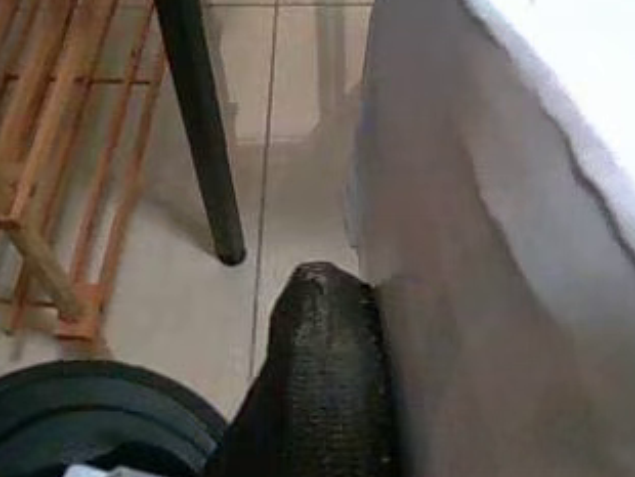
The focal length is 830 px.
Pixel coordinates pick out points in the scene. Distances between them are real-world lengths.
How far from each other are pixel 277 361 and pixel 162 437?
49.7 centimetres

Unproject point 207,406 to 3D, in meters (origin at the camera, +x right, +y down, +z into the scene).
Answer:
(-0.062, 0.095, 0.467)

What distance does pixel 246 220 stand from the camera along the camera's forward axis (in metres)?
0.81

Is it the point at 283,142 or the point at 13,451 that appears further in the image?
the point at 283,142

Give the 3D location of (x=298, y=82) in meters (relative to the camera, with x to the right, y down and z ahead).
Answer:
(-0.022, -0.168, 0.893)

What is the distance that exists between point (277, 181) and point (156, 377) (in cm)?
37.9

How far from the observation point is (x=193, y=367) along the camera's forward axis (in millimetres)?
734

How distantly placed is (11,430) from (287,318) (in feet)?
1.62

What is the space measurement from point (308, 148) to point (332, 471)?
0.80m

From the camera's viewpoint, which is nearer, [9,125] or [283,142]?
[9,125]

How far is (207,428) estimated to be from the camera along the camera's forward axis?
466 millimetres

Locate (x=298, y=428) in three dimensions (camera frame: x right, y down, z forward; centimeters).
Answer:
(-0.2, 1.5, 6.3)

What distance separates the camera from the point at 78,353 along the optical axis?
73.5 centimetres

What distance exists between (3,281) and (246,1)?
0.42 meters

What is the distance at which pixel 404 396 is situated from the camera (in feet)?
0.23

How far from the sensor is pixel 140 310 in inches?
30.11

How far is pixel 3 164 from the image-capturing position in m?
0.52

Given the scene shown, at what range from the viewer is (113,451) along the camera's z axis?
0.58 m

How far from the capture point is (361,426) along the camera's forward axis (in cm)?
6.5

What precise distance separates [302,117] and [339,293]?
2.625 feet
